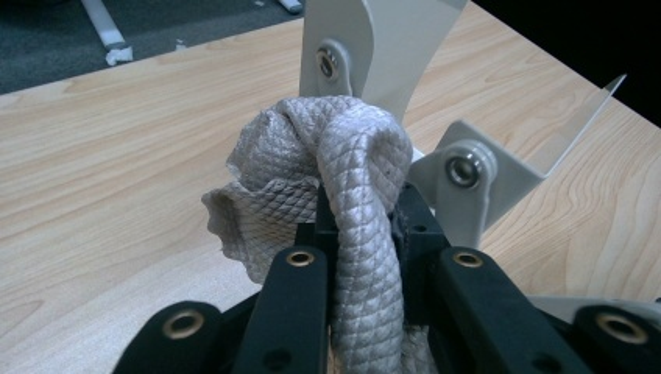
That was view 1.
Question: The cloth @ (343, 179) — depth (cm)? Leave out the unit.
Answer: 8.0

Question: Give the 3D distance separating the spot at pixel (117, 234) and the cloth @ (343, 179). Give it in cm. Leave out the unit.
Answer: 18.8

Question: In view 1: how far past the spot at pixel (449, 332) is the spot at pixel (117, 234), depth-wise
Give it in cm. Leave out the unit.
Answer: 13.9

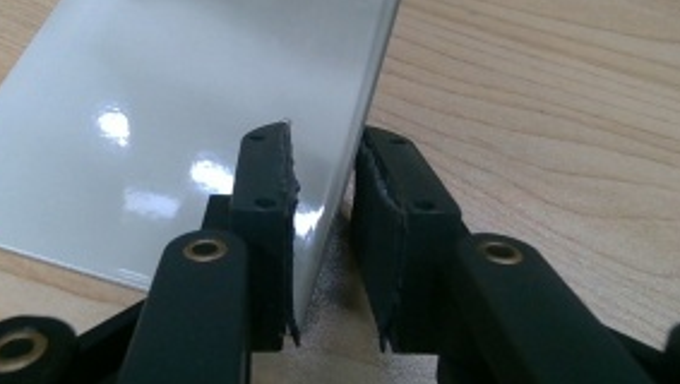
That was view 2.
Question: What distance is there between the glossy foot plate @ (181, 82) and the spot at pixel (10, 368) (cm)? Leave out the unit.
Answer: 8.6

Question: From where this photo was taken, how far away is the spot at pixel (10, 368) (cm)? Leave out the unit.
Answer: 5.3

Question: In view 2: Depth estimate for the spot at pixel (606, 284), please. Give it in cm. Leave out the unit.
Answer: 11.6

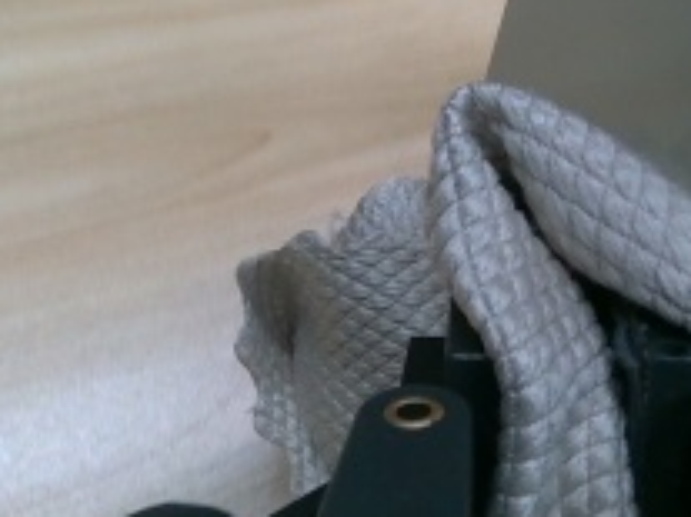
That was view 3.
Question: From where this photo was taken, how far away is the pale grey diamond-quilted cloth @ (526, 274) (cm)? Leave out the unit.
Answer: 8.5

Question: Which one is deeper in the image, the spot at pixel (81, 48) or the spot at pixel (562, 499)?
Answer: spot at pixel (81, 48)

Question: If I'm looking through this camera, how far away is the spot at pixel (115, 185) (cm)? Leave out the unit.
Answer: 19.1

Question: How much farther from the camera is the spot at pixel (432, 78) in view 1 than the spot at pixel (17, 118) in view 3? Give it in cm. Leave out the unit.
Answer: 14.5

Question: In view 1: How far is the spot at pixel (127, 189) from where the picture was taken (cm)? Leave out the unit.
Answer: 22.5

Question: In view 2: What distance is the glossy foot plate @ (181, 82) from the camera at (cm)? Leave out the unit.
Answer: 12.6

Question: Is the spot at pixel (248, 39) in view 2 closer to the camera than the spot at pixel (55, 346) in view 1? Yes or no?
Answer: yes

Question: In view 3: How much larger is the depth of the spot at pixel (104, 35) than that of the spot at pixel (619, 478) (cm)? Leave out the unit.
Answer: 13.9

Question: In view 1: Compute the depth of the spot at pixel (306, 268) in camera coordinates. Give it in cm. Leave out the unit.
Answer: 7.0

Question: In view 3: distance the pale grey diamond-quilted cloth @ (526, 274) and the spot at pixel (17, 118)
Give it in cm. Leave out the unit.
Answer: 15.7

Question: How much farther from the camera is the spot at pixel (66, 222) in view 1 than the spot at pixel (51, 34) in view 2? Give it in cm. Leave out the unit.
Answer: 7.9

